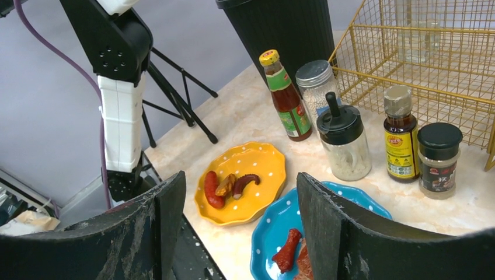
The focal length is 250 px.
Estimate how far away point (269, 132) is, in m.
0.59
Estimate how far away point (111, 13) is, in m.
0.31
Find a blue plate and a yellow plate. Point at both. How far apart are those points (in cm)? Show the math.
Blue plate: at (281, 219), depth ≈ 40.1 cm
Yellow plate: at (253, 157), depth ≈ 53.6 cm
Offset across the image ≈ 9.8 cm
Depth offset = 53.6 - 40.1 = 13.5 cm
Straight-line distance = √(offset across the image² + depth offset²) = √(9.8² + 13.5²) = 16.7 cm
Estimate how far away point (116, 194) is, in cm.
49.8
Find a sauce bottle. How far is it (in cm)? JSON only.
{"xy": [286, 98], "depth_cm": 45.8}
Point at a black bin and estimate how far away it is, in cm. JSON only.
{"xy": [286, 25], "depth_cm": 49.4}
